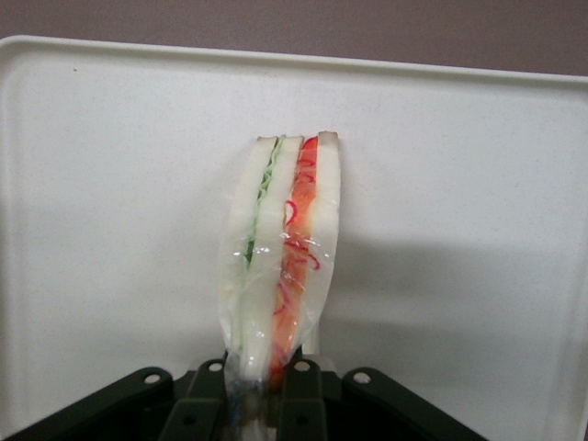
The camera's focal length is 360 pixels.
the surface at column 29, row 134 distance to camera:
21.6 cm.
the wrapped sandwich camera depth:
14.4 cm.
